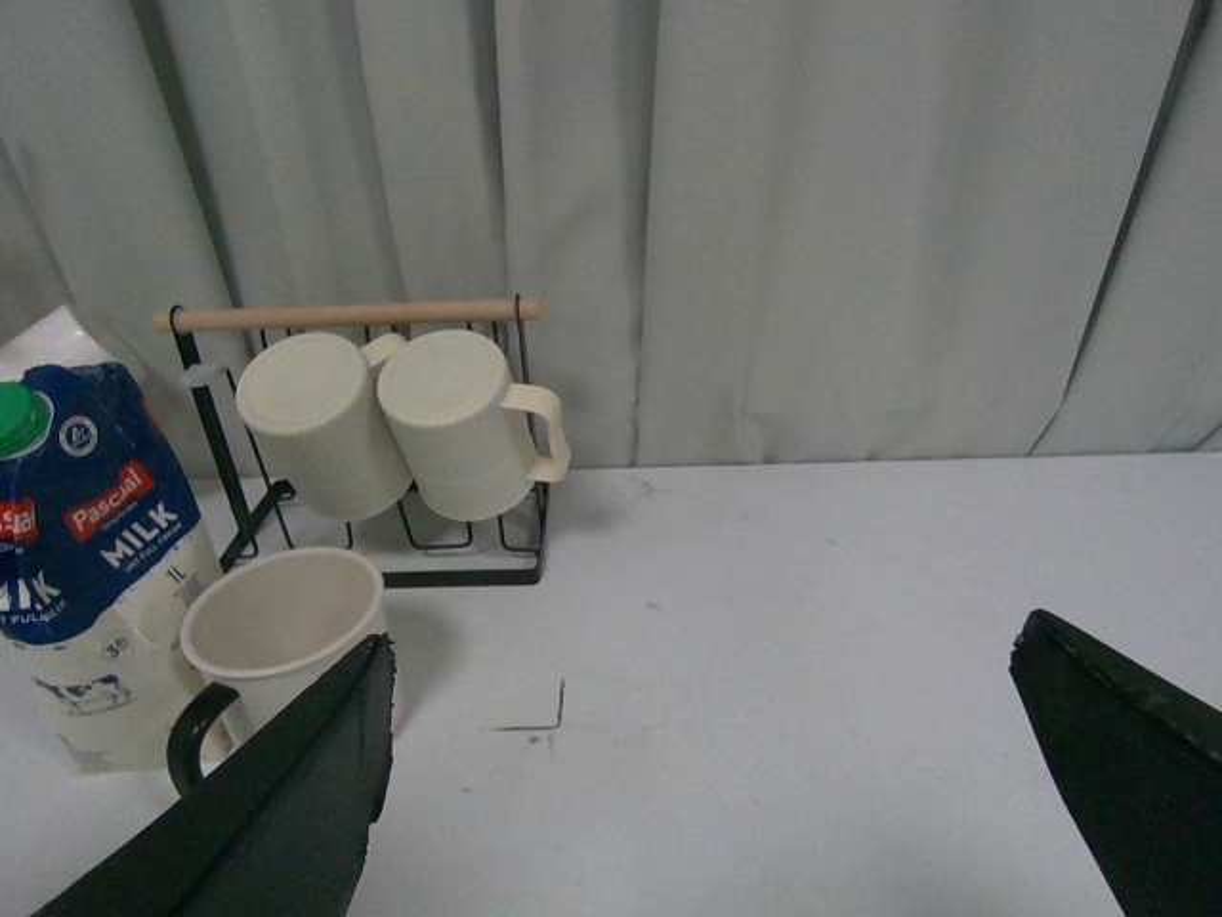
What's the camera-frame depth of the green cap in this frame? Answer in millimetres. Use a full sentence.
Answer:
The camera sees the green cap at a depth of 299 mm.
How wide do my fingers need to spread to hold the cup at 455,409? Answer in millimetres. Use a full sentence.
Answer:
The width across the cup at 455,409 works out to 90 mm.
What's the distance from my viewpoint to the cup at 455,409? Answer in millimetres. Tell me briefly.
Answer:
The cup at 455,409 sits 419 mm from the camera.
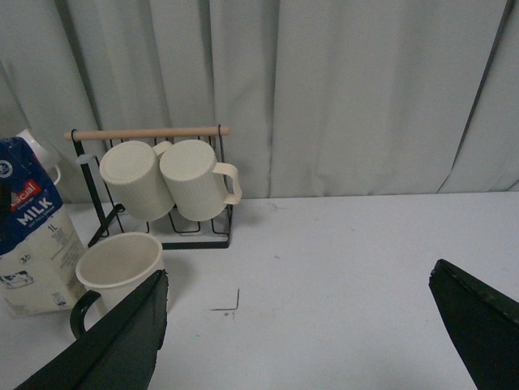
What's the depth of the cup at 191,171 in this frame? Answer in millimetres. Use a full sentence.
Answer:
The camera sees the cup at 191,171 at a depth of 420 mm.
